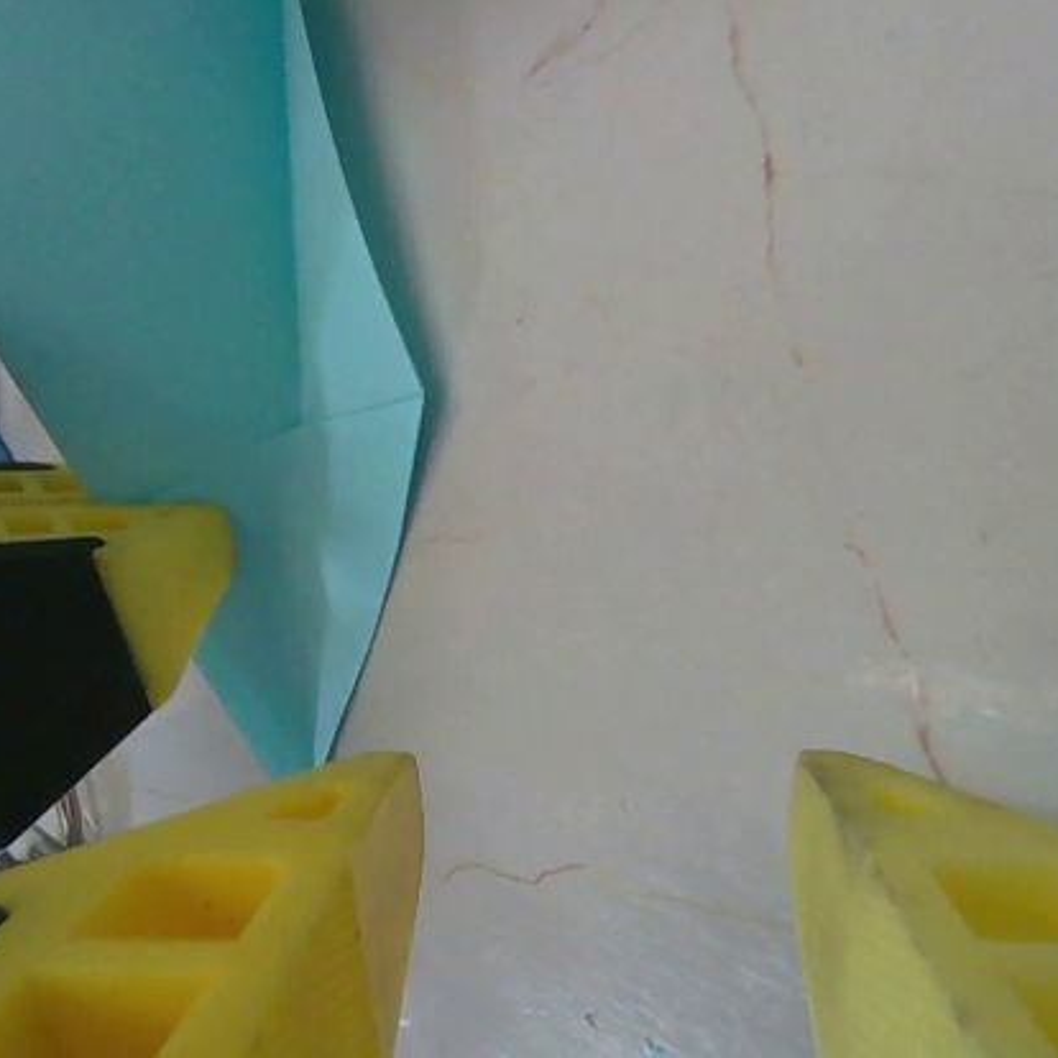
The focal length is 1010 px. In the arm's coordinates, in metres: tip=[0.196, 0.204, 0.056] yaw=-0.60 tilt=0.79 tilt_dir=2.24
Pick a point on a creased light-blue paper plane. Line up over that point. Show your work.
Creased light-blue paper plane: at (77, 98)
Spot straight below the gripper: (863, 645)
Gap right in the picture ≈ -0.136 m
Gap up in the picture ≈ 0.071 m
Picture right, in the arm's axes = (cos(yaw), sin(yaw)) = (cos(-0.60), sin(-0.60)) = (0.825, -0.565)
Picture up, in the arm's axes = (-sin(yaw), cos(yaw)) = (0.565, 0.825)
Move = gap right · picture right + gap up · picture up = -0.136 · (0.825, -0.565) + 0.071 · (0.565, 0.825) = (-0.072, 0.135) m
Target = tip + move = (0.196, 0.204) + (-0.072, 0.135) = (0.124, 0.339) m
Distance to move = √((-0.072)² + 0.135²) = 0.153 m
Lined up before the move (within 0.02 m)? 0.153 ≥ 0.02, so no
